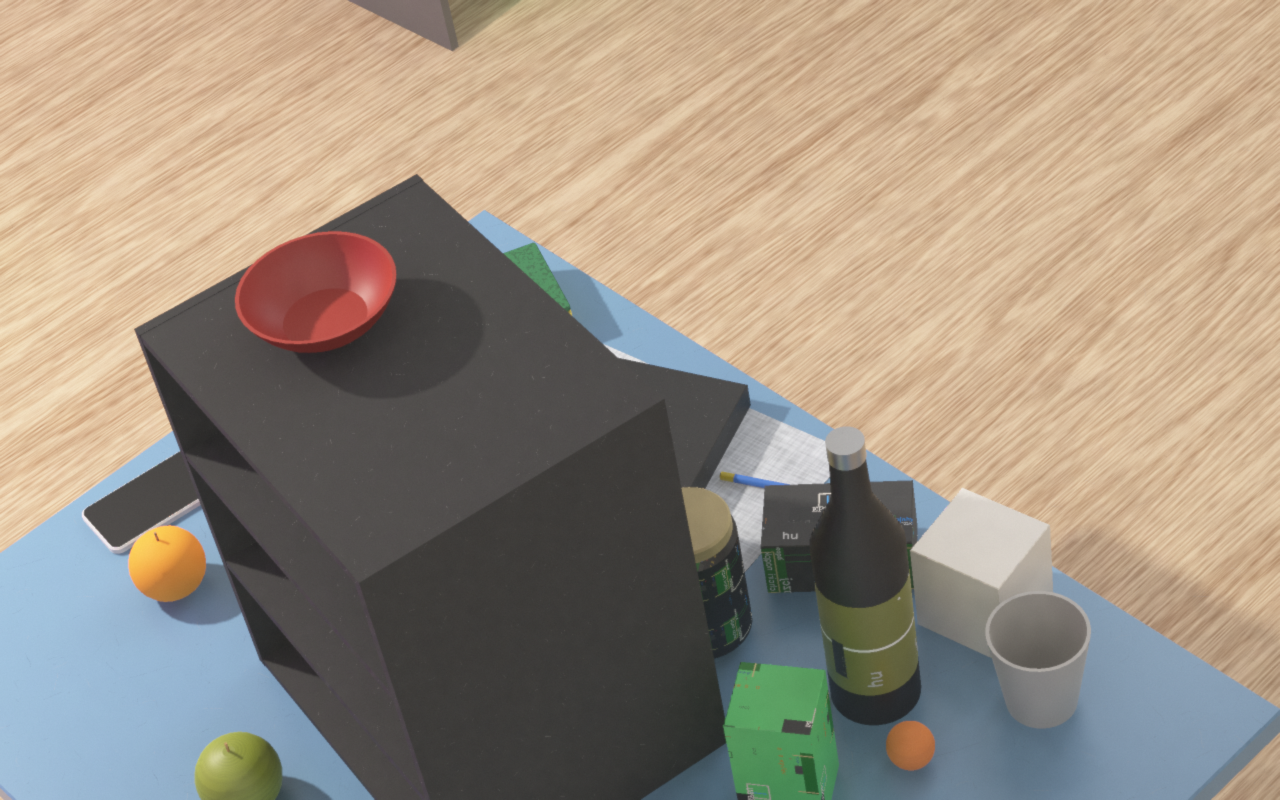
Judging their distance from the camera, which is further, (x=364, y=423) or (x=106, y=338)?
(x=106, y=338)

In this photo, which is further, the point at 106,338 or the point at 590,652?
the point at 106,338

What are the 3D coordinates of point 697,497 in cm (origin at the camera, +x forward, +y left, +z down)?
(221.0, -4.8, 8.1)

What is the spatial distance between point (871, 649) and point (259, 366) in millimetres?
536

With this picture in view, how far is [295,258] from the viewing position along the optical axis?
204.7 cm

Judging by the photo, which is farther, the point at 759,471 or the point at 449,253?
the point at 759,471

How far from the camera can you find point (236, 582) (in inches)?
88.75

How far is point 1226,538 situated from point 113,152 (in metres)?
1.740

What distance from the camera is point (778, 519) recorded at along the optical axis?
2.285 m

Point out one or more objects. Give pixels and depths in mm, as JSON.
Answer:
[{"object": "box", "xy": [781, 734], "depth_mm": 2048}, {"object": "phone", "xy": [143, 504], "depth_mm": 2483}]

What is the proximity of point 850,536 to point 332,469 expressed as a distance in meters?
0.411

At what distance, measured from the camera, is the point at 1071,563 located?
10.114 feet

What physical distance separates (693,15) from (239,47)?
694 millimetres

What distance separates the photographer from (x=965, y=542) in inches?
86.30

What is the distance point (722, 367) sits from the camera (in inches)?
99.04

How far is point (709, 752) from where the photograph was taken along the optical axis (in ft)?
7.197

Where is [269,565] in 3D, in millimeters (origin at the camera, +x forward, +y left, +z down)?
(2221, 309, 138)

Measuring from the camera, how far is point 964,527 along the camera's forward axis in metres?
2.204
